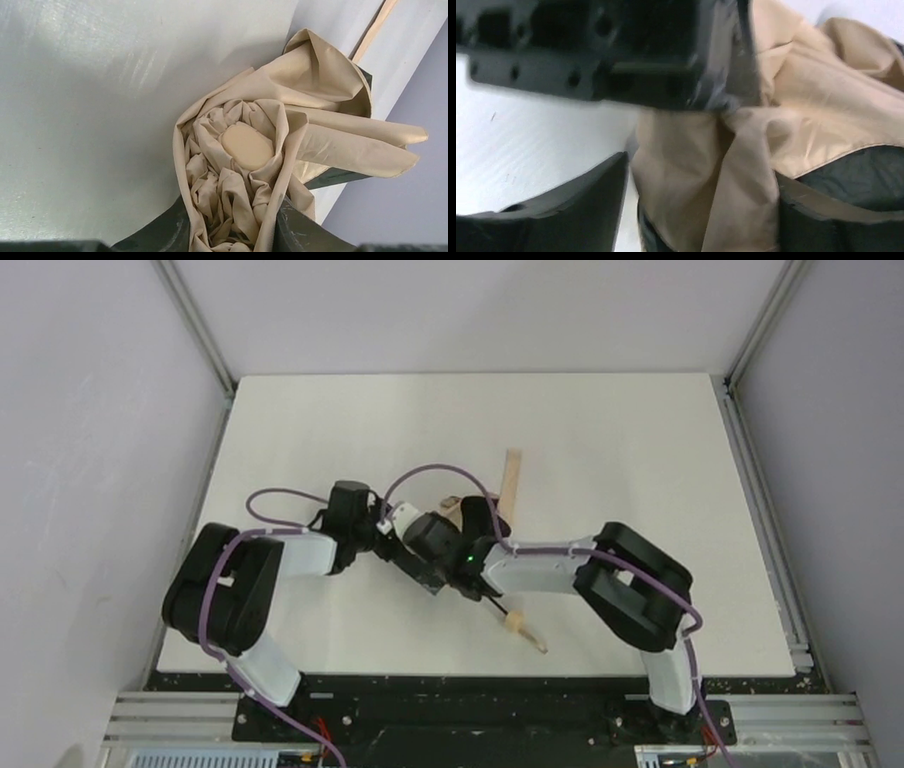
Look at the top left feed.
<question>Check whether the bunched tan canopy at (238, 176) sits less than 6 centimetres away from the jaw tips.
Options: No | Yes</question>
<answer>Yes</answer>
